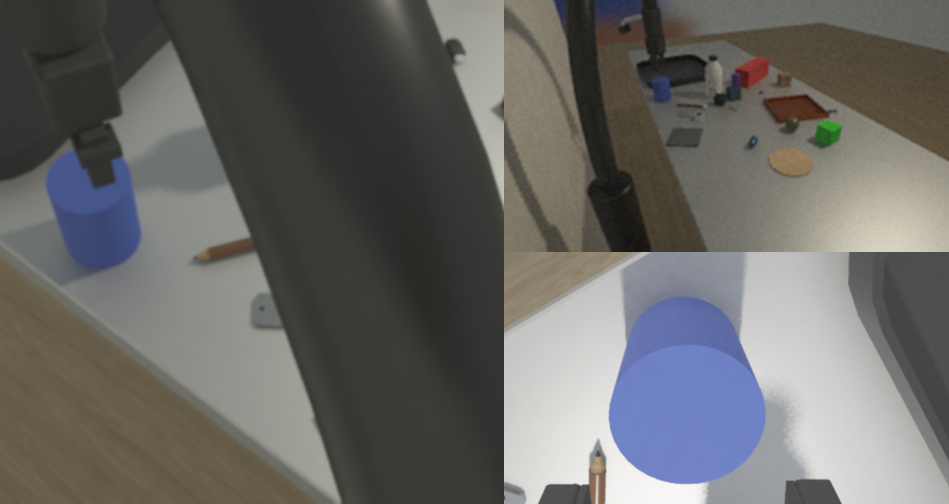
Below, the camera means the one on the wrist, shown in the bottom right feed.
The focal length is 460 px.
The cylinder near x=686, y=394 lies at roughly 168 millimetres from the camera.
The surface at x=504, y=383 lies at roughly 236 millimetres from the camera.
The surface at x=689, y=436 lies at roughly 175 millimetres from the camera.
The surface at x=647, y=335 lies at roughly 183 millimetres from the camera.
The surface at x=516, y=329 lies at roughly 226 millimetres from the camera.
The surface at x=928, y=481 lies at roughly 289 millimetres from the camera.
